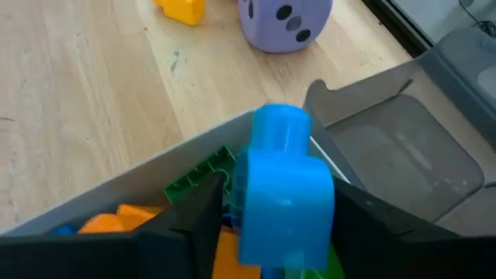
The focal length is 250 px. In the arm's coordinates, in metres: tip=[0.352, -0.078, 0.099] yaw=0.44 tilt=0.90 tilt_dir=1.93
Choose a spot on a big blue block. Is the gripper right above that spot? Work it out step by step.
Big blue block: at (280, 186)
Spot straight below the gripper: (273, 183)
Offset right in the image ≈ -0.003 m
Offset up in the image ≈ -0.011 m
Image right, in the arm's axes = (cos(yaw), sin(yaw)) = (cos(0.44), sin(0.44)) = (0.905, 0.426)
Image up, in the arm's axes = (-sin(yaw), cos(yaw)) = (-0.426, 0.905)
Move = offset right × image right + offset up × image up = -0.003 × (0.905, 0.426) + (-0.011) × (-0.426, 0.905) = (0.002, -0.011) m
New position = tip + move = (0.352, -0.078) + (0.002, -0.011) = (0.354, -0.089) m
Length of the move = √(0.002² + (-0.011)²) = 0.011 m
Lined up (within 0.02 m)? 0.011 < 0.02, so yes
